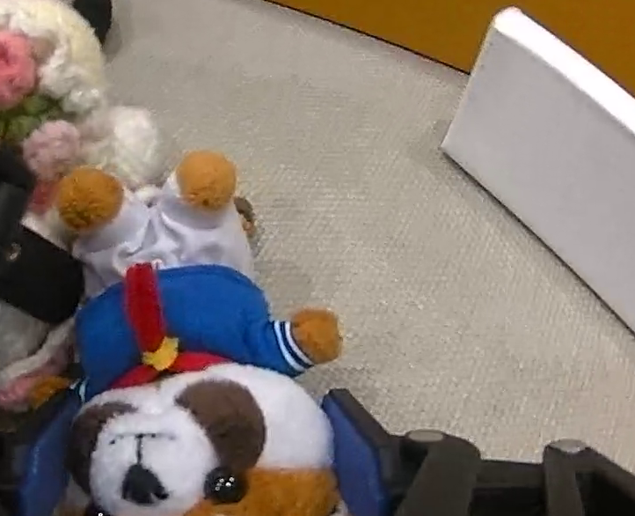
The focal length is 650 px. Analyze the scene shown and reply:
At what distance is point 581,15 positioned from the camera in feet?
0.711

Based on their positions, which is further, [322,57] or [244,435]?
[322,57]

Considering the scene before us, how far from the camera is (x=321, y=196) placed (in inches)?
8.68

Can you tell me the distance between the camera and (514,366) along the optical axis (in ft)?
0.632

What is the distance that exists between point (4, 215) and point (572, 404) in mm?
166

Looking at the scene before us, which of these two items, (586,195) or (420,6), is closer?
(586,195)

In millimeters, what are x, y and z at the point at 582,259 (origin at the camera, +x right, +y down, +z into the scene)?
(88, 1, 204)

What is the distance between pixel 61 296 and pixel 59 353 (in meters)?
0.016

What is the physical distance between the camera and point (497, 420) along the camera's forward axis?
18.1cm

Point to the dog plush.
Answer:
(208, 474)

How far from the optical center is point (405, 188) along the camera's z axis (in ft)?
0.744

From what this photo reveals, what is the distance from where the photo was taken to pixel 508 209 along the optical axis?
22.1 centimetres

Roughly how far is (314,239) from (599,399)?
106 mm

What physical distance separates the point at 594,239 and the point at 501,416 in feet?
0.208

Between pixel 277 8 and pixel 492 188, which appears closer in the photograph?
pixel 492 188

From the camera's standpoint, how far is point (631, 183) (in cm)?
17.6

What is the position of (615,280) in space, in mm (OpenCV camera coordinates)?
(98, 7, 197)

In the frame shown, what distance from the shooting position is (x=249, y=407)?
10.0cm
